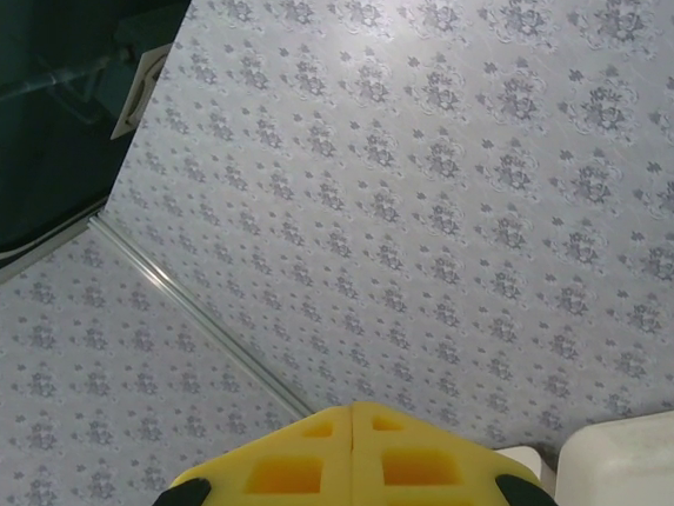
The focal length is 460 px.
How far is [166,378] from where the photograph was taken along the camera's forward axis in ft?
3.053

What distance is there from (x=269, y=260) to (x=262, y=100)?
296 mm

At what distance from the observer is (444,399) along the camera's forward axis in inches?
33.24

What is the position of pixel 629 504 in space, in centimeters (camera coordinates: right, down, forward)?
(42.2, 36.2, 64.8)

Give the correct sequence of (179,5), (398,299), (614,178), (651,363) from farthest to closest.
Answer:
(179,5) > (398,299) > (651,363) > (614,178)

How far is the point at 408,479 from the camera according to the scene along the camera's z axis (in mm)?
73

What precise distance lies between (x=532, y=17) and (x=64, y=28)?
3.011m

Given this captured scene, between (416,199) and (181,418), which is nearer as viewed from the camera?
(416,199)

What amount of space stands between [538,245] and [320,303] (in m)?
0.398

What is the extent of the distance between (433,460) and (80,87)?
353.5 cm

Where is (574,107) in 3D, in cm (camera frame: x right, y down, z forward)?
(25.1, -15.3, 47.6)

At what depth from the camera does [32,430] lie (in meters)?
0.772

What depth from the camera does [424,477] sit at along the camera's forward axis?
2.87 inches

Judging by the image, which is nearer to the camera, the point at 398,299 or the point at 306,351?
the point at 398,299

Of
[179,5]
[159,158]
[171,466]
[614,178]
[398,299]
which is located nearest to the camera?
[614,178]

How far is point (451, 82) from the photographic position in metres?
0.519

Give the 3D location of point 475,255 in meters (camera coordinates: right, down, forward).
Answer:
(0.193, 0.004, 0.635)

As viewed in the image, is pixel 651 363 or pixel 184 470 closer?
pixel 651 363

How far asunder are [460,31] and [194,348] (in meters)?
0.803

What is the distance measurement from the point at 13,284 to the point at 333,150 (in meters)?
0.661

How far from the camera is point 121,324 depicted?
3.050 feet

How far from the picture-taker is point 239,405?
990mm

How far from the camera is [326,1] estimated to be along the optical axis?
52.9cm
